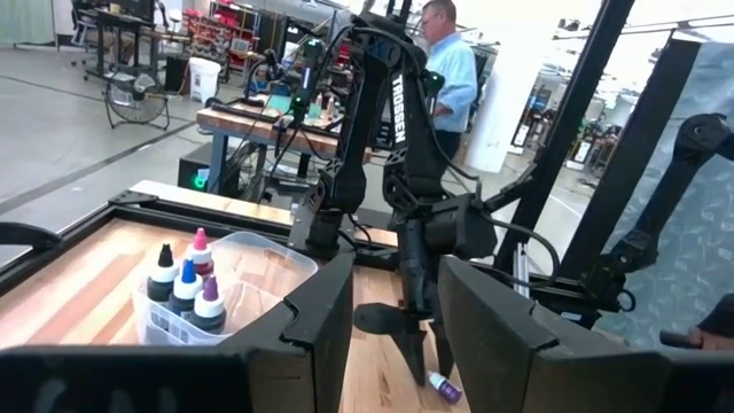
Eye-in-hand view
Q: Would a gripper entering from the left border of the photo reach the dark food coloring bottle at (208, 319) sooner than one entering from the right border?
a. yes
b. no
A: a. yes
Q: With x increasing rightward, is the step dx from the white cap at (185, 290) to the image centre positive?
a. no
b. yes
A: b. yes
